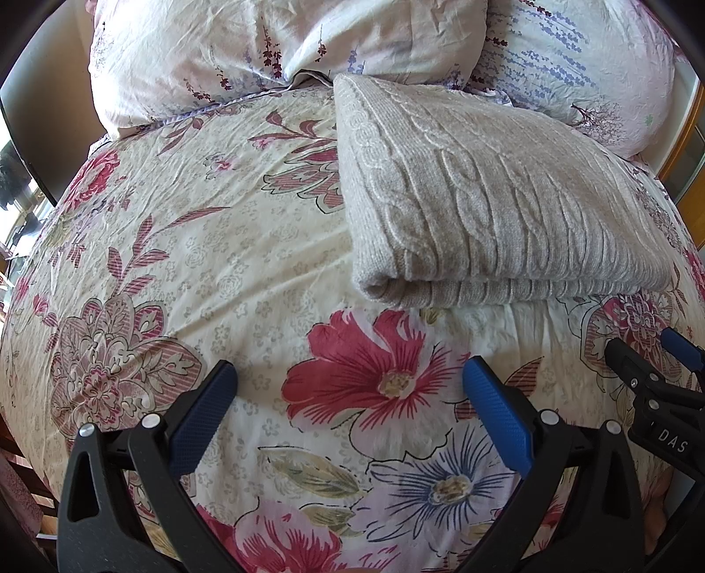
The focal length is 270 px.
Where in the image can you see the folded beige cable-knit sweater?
(498,212)

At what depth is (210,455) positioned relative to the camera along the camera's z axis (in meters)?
0.09

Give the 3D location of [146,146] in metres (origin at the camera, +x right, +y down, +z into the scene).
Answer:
(-0.237, -0.163, 0.213)

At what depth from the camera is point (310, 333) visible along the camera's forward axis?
0.364 feet

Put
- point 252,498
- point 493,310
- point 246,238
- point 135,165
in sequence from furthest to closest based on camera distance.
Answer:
1. point 135,165
2. point 246,238
3. point 493,310
4. point 252,498

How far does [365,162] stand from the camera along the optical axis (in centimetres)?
9.9

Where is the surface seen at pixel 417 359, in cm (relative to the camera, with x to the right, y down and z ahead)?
(2.7, 2.9, 10.6)

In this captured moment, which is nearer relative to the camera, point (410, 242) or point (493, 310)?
point (410, 242)

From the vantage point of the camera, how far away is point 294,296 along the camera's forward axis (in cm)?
11.7

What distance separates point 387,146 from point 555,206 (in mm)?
77

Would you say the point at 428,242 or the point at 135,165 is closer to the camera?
the point at 428,242

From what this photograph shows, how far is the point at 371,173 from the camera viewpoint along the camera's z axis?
95 mm

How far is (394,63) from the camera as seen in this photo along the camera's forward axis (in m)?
0.20

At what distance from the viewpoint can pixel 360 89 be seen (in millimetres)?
140

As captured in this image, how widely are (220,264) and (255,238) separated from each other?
2.3cm

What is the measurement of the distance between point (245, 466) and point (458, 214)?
0.12 metres

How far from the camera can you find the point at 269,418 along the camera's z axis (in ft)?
0.31

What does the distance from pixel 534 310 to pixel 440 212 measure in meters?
0.08
